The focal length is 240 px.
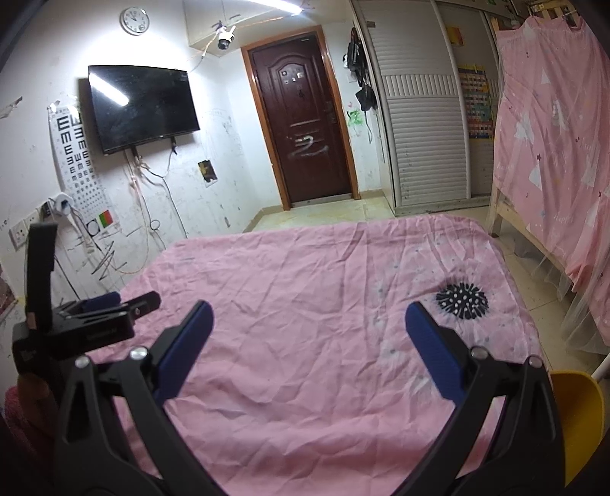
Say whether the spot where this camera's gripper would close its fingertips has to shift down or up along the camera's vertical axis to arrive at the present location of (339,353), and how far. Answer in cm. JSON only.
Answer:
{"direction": "down", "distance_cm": 5.1}

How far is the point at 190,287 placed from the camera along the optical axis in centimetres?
29.6

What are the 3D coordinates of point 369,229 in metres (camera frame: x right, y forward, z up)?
(0.081, 0.309, 0.015)

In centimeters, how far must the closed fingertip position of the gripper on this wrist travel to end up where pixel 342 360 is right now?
6.6

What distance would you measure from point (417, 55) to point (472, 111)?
0.68 metres

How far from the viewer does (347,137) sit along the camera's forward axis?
7.529 feet

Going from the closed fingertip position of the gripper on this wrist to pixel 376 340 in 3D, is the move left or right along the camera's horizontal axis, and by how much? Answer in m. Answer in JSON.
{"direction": "right", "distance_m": 0.052}

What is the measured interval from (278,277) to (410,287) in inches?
5.95

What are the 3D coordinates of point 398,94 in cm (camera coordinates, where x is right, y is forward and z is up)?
(70.7, 150.7, 115.9)

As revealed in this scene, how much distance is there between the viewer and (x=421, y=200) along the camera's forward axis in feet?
6.30

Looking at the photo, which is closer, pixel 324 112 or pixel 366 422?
pixel 366 422

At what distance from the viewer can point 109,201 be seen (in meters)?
0.86

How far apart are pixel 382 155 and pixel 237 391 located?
2.16 m

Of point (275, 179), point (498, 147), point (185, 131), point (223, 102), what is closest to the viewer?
point (498, 147)

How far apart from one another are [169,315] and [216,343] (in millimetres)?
101

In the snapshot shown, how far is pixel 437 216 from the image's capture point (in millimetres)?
291

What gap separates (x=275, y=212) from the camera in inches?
110.34

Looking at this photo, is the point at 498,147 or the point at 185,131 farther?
the point at 185,131

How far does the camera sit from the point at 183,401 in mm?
139

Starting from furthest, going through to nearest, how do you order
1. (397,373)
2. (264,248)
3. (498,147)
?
(498,147), (264,248), (397,373)

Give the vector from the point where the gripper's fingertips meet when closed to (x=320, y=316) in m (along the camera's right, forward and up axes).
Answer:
(0.009, 0.078, -0.033)

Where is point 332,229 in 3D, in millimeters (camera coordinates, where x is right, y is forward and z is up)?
(33, 334, 16)

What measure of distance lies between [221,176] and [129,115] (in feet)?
3.80

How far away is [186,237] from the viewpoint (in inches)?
57.71

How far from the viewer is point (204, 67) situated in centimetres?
169.1

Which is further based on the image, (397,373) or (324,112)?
(324,112)

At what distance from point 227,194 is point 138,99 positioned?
4.148 feet
